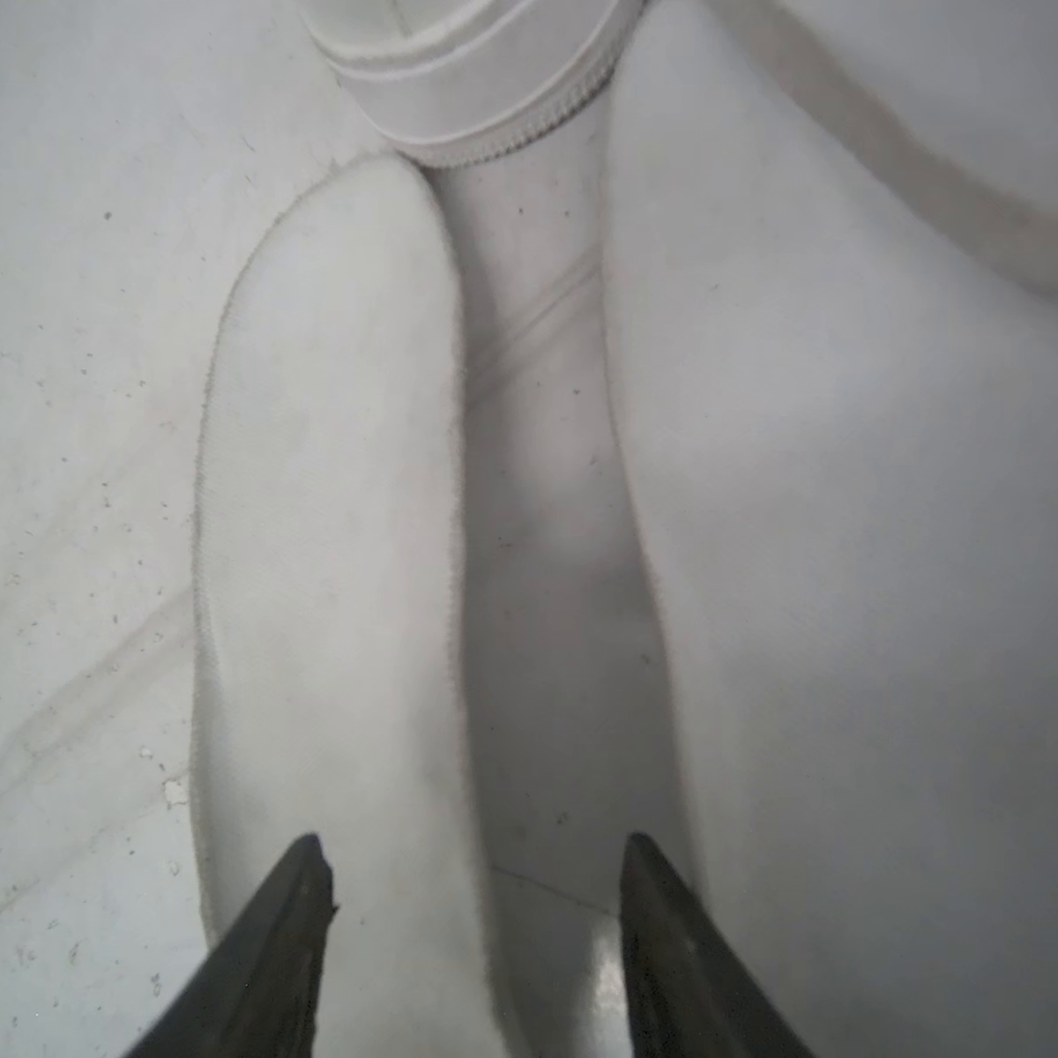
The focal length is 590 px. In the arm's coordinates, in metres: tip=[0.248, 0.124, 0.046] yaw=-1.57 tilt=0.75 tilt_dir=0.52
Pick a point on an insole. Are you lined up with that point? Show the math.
Insole: at (951, 512)
Where the gripper would land, going straight down: (543, 813)
Error right in the image ≈ 0.072 m
Error up in the image ≈ 0.053 m
Image right, in the arm's axes = (cos(yaw), sin(yaw)) = (cos(-1.57), sin(-1.57)) = (0.001, -1.000)
Image up, in the arm's axes = (-sin(yaw), cos(yaw)) = (1.000, 0.001)
Move = error right × image right + error up × image up = 0.072 × (0.001, -1.000) + 0.053 × (1.000, 0.001) = (0.053, -0.072) m
Target = tip + move = (0.248, 0.124) + (0.053, -0.072) = (0.301, 0.052) m
Distance to move = √(0.053² + (-0.072)²) = 0.089 m
Lined up (within 0.02 m)? 0.089 ≥ 0.02, so no
